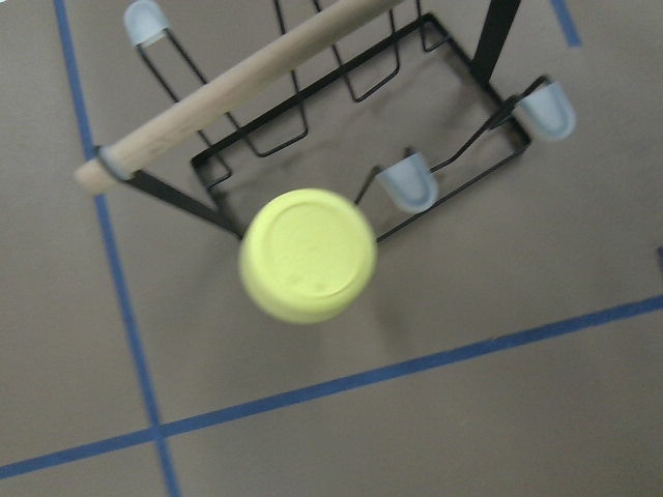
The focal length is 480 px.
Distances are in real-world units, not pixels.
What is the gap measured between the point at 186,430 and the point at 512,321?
0.852 ft

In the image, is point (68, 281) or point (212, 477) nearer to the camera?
point (212, 477)

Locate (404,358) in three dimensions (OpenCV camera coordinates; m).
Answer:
(0.054, 0.080, 0.360)

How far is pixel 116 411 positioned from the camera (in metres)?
0.379

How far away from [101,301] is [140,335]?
0.044 meters

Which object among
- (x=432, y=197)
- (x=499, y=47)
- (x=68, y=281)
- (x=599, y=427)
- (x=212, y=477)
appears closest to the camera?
(x=432, y=197)

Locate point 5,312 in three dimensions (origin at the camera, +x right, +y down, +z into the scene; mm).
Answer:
(-271, 51, 399)

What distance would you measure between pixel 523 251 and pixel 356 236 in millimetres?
195

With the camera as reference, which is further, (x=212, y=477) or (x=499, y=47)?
(x=212, y=477)

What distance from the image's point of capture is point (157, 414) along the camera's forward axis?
375 millimetres

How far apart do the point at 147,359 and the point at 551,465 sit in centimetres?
31.1

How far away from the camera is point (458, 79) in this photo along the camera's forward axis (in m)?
0.378

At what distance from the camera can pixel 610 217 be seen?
356mm

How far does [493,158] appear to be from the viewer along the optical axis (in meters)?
0.365

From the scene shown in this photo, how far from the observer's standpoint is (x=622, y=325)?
1.136 feet

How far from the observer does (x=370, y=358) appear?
0.362 meters

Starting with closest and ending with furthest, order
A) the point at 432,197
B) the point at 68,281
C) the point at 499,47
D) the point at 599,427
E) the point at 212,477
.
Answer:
the point at 432,197 < the point at 499,47 < the point at 599,427 < the point at 212,477 < the point at 68,281

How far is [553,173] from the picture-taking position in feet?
1.193

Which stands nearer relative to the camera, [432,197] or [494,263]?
[432,197]

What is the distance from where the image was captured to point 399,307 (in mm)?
364

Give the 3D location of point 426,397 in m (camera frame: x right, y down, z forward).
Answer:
(0.069, 0.107, 0.355)

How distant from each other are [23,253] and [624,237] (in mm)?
476
